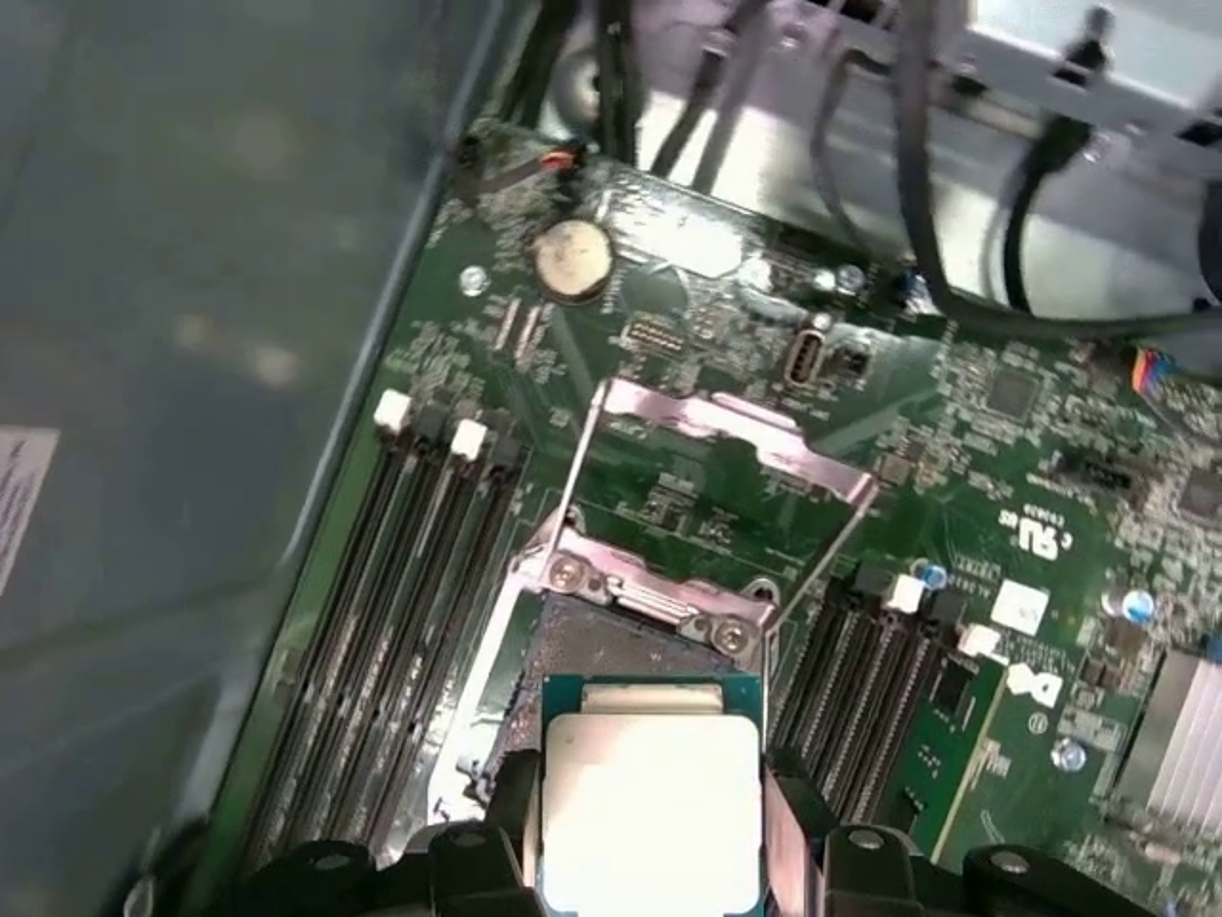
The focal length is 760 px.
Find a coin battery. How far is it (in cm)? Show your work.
Location: (569, 258)
Edge pixels: (573, 218), (573, 302)
Size in the image = 302 − 218 = 84 px
Physical size ≈ 2.2 cm
Distance from the camera = focal length × physical size ÷ size in the image = 760 × 2.2 ÷ 84 = 19.9 cm
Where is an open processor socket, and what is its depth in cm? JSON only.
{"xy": [621, 619], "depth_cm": 20.1}
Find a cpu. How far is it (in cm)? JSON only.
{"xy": [650, 799], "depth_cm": 14.9}
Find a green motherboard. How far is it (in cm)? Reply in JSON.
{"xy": [993, 402], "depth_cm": 20.5}
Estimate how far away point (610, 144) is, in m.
0.217
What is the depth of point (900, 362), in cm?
20.6
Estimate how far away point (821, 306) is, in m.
0.206
